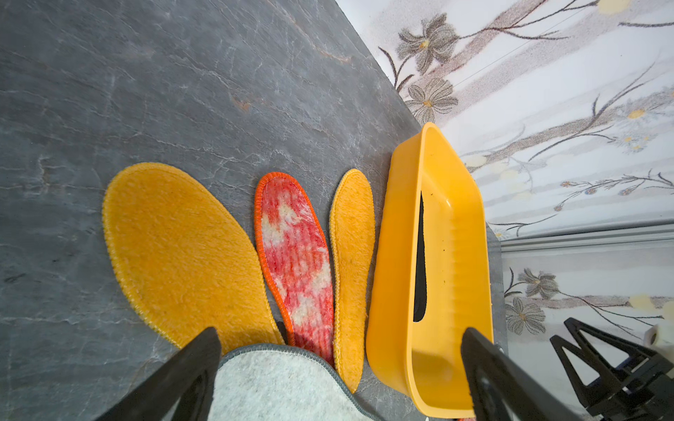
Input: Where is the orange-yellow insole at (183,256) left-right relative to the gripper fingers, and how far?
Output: Left by 11.0 centimeters.
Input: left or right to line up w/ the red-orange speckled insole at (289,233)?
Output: Left.
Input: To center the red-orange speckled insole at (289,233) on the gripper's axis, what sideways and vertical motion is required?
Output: Left by 5.1 centimeters, then down by 3.4 centimeters.
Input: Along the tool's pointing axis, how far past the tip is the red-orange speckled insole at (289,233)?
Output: 12.8 centimeters.
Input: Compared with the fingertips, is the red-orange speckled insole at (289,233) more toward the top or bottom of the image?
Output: Top.
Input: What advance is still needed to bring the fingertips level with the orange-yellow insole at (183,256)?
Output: 6.9 centimeters.
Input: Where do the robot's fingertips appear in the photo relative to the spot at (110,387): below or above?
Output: Above.
